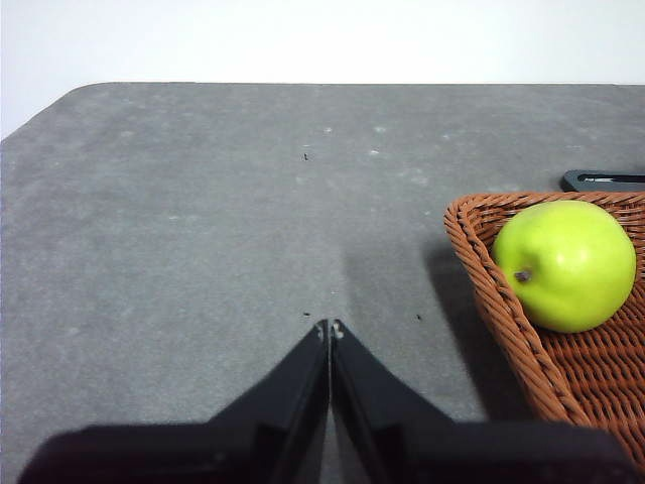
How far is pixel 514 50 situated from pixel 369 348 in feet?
2.137

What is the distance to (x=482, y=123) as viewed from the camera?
60.9 cm

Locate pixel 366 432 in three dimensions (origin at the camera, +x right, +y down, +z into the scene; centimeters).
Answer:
(0.6, 3.2, 7.7)

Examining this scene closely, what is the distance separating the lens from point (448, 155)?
51.8 cm

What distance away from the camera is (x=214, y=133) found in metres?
0.552

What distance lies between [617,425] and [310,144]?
0.406 m

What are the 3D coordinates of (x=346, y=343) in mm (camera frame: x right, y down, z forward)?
(4, 25, 114)

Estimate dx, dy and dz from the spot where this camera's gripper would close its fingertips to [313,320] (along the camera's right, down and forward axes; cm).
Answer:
(-1.0, 2.3, 16.2)

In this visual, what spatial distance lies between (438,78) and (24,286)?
657 mm

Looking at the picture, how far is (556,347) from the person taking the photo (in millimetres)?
260

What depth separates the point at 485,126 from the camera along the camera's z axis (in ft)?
1.962

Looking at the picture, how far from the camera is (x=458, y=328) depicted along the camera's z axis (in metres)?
0.293

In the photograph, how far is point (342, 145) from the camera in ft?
1.754

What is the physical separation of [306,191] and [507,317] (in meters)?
0.266

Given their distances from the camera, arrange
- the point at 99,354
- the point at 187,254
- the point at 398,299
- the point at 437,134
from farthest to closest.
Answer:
the point at 437,134, the point at 187,254, the point at 398,299, the point at 99,354

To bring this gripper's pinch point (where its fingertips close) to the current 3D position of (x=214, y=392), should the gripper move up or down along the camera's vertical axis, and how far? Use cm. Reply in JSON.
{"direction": "down", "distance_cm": 5.4}

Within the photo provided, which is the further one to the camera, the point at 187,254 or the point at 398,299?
the point at 187,254

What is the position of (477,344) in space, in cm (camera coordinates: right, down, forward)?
(9.0, 6.2, 28.1)

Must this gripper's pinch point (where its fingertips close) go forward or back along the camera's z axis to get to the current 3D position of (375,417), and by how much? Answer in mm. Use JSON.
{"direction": "back", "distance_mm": 54}

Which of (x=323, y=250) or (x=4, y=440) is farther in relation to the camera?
(x=323, y=250)

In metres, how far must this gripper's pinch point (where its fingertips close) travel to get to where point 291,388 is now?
0.043

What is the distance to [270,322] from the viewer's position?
293 mm

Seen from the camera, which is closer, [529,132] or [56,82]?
[529,132]

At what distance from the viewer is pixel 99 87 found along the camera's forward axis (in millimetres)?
688

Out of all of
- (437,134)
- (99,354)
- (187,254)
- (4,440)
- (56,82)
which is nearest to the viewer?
(4,440)

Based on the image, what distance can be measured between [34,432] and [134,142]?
0.369 metres

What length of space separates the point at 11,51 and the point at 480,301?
2.508ft
